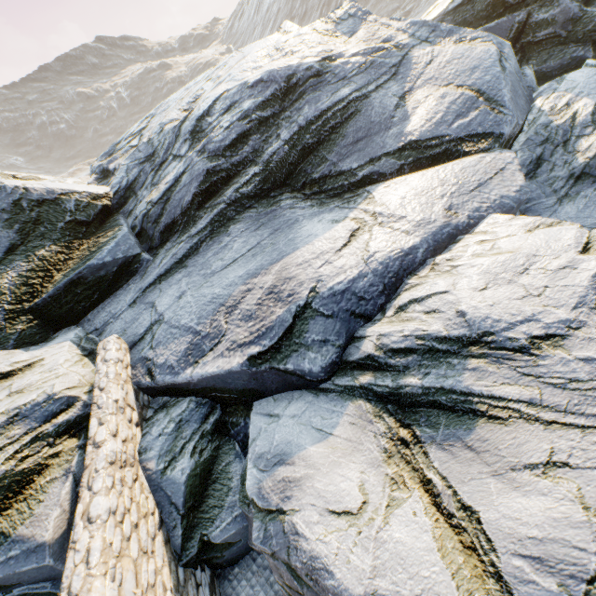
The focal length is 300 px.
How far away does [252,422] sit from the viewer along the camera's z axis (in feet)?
18.8

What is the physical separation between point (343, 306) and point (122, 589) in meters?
4.90

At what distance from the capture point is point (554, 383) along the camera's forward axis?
3338 mm

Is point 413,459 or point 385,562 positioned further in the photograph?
point 413,459

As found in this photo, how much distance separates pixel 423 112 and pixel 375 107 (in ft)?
4.71

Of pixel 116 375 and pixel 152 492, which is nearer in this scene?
pixel 152 492

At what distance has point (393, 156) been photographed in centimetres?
802

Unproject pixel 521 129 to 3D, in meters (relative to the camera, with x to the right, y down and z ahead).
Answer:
(6.61, -4.96, 8.80)

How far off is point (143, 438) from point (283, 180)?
762 cm

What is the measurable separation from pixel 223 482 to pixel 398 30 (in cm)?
1470

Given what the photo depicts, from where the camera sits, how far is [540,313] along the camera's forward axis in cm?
373

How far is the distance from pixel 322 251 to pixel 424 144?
4236mm

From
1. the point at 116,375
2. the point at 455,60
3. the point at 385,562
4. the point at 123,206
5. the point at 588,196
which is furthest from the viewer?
the point at 123,206

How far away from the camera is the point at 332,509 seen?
380cm

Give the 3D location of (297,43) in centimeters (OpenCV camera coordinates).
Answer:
(-2, -940, 1100)

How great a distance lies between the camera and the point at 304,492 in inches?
161

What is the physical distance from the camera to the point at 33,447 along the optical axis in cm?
498

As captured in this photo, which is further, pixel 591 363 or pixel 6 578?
pixel 6 578

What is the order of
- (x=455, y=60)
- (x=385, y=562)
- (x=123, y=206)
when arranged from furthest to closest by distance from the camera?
(x=123, y=206), (x=455, y=60), (x=385, y=562)

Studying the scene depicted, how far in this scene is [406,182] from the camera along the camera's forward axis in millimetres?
7305

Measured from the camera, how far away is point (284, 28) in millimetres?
12352

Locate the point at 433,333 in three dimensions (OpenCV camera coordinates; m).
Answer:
(1.98, 0.52, 4.36)

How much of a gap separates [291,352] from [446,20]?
17.9 metres
